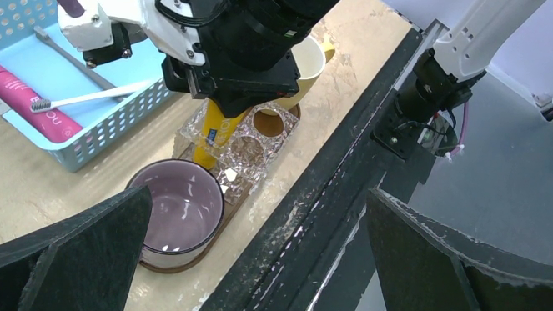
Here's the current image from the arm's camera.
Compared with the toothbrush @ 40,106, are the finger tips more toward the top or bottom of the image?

bottom

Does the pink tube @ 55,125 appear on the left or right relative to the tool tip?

left

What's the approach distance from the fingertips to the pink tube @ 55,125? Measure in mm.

204

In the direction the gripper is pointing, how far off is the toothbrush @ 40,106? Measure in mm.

216

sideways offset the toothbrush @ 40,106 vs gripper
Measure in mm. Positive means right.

-261

